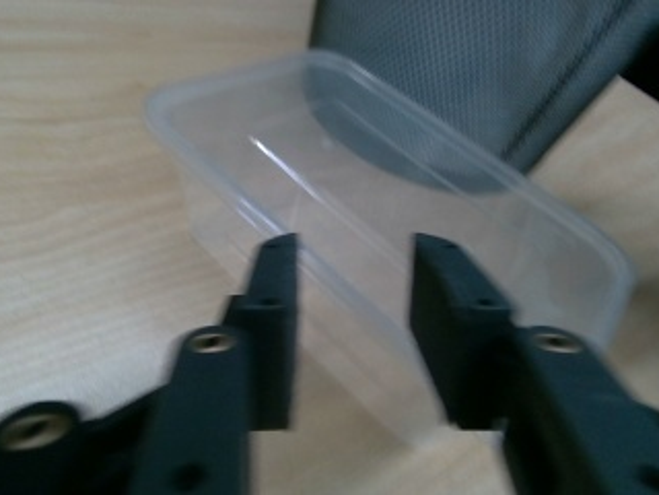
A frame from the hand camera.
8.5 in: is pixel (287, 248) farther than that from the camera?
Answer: no
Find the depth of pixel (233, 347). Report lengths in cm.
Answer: 6.9 cm
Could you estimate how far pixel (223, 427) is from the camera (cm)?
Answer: 5.3 cm
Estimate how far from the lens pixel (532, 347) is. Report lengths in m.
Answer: 0.071 m
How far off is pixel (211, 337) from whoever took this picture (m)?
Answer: 0.072 m
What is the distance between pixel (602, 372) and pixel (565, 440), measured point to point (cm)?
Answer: 1.6 cm
